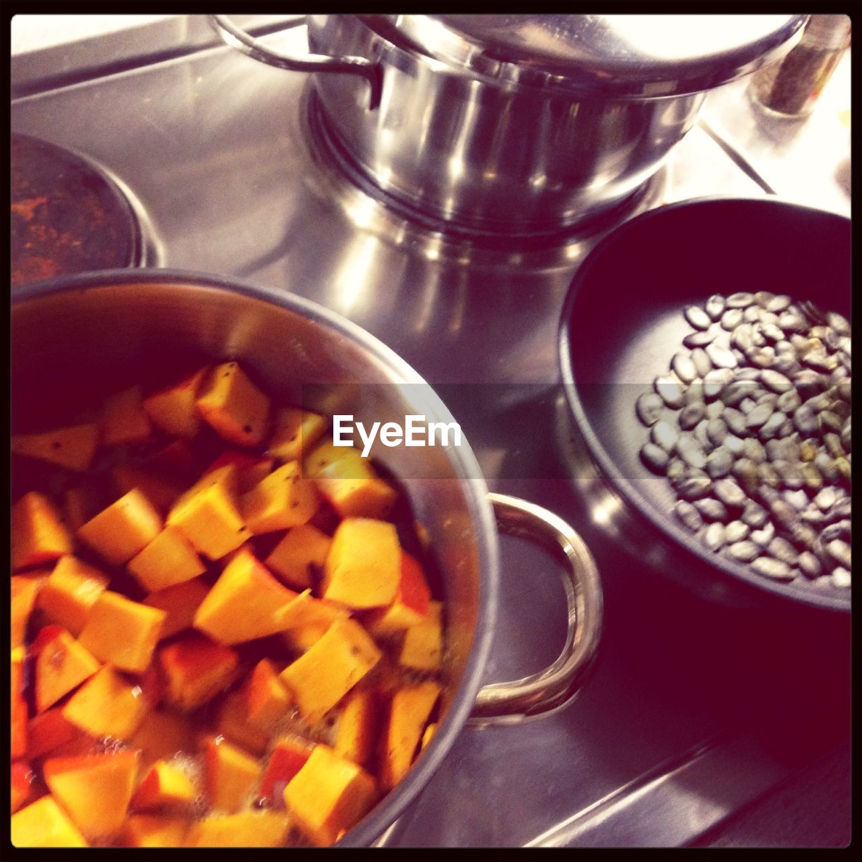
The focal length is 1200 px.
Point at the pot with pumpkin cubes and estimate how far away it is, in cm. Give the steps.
Location: (244, 572)
Edges: (97, 274), (373, 840)
Apparent size = √((373 - 97)² + (840 - 274)²) = 630 px
Real size ≈ 21.8 cm
Depth = focal length × real size / apparent size = 1200 × 21.8 / 630 = 41.5 cm
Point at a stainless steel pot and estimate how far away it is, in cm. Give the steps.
Location: (330, 356)
Edges: (85, 274), (584, 671)
Apparent size = √((584 - 85)² + (671 - 274)²) = 638 px
Real size ≈ 22.0 cm
Depth = focal length × real size / apparent size = 1200 × 22.0 / 638 = 41.4 cm
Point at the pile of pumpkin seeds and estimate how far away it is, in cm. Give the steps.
Location: (759, 436)
Edges: (736, 293), (785, 581)
Apparent size = √((785 - 736)² + (581 - 293)²) = 292 px
Real size ≈ 12.5 cm
Depth = focal length × real size / apparent size = 1200 × 12.5 / 292 = 51.4 cm
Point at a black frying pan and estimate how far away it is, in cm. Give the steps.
Location: (653, 329)
Edges: (640, 523), (716, 202)
Apparent size = √((716 - 640)² + (523 - 202)²) = 330 px
Real size ≈ 14.8 cm
Depth = focal length × real size / apparent size = 1200 × 14.8 / 330 = 53.8 cm
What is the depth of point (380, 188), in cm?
53.6
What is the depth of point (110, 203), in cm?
50.8
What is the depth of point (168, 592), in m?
0.421
